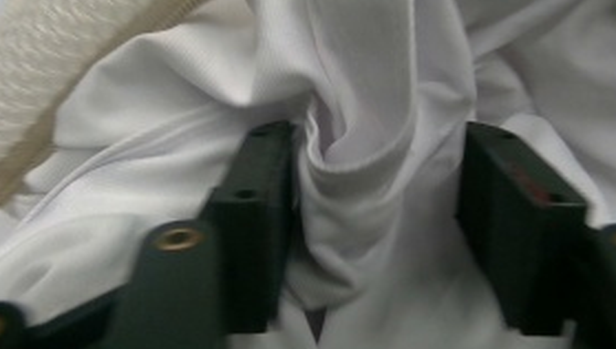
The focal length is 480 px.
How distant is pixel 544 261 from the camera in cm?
6.9

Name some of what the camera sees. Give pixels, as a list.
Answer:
- garment [394,40]

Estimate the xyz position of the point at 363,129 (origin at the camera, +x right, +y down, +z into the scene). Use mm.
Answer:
(10, -8, 87)

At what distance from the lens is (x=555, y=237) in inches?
2.65

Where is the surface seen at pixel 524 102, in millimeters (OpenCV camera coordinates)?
(48, -16, 103)

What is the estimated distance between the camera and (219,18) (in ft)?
0.30

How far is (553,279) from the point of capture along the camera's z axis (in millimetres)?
69

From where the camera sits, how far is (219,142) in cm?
9.9

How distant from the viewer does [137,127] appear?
9.8cm

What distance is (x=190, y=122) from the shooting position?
0.320 feet

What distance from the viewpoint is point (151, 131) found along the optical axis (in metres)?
0.10
